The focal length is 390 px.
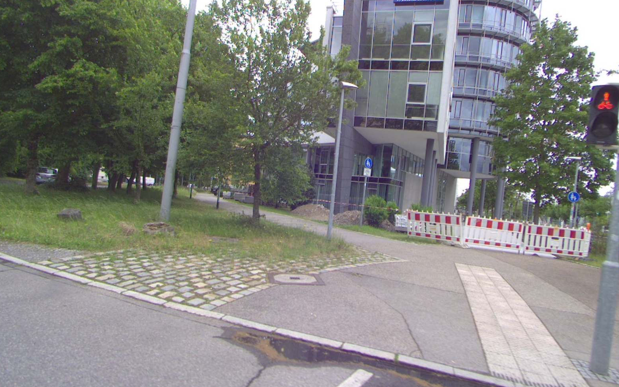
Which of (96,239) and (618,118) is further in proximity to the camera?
(96,239)

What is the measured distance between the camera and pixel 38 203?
479 inches

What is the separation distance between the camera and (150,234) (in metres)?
7.92

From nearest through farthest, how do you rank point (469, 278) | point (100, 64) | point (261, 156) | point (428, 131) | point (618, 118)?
point (618, 118) < point (469, 278) < point (261, 156) < point (100, 64) < point (428, 131)

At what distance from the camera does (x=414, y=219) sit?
14427mm

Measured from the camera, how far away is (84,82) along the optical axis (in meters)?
11.9

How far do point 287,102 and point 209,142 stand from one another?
2440mm

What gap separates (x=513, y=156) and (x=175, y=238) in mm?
19649

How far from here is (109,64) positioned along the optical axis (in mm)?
13276

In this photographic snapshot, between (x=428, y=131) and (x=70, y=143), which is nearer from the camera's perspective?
(x=70, y=143)

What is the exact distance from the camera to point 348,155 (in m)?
26.3

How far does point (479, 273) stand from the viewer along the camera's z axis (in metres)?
8.11

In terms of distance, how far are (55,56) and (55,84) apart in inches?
76.9

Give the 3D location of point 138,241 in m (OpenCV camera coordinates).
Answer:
(-3.24, 0.87, 7.51)

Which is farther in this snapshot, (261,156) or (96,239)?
(261,156)

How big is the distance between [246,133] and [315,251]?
3.51m

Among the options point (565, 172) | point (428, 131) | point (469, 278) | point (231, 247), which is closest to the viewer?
point (469, 278)

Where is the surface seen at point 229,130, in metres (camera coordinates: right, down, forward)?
(-2.19, -1.66, 10.78)

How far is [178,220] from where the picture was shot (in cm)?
1101

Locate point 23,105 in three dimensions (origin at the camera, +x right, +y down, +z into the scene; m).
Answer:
(-9.52, -2.84, 13.33)

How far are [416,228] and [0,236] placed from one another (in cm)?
1354

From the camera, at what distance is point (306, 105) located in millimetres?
9897

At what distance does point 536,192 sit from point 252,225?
16.9 meters
